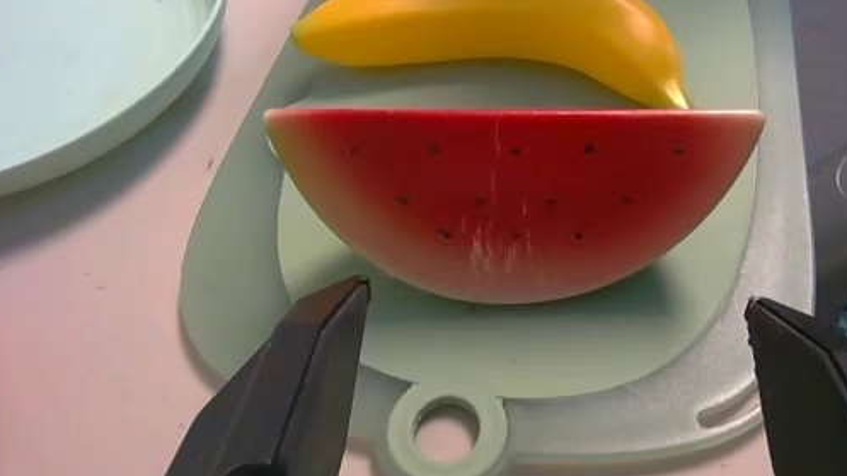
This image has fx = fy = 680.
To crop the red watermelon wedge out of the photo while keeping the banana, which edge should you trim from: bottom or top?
bottom
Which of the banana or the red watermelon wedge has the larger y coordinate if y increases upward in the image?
the banana
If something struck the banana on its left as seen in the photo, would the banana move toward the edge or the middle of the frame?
the edge
